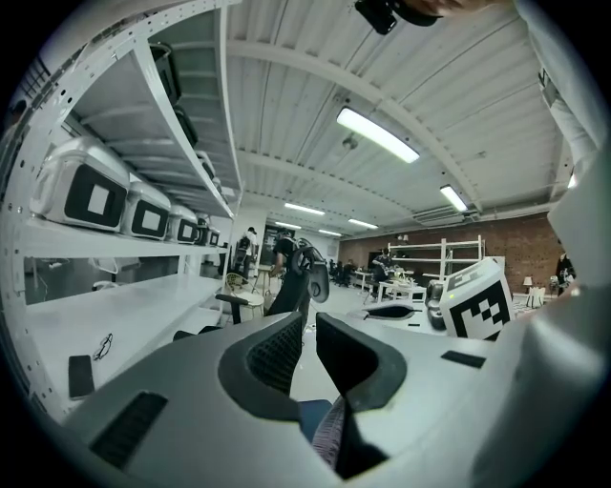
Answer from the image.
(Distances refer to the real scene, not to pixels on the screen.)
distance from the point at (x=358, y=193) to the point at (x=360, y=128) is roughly 2.07 meters
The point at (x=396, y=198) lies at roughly 3.27 meters from the camera.
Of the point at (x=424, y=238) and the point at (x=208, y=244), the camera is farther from the point at (x=424, y=238).
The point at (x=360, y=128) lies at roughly 1.28 meters from the camera.
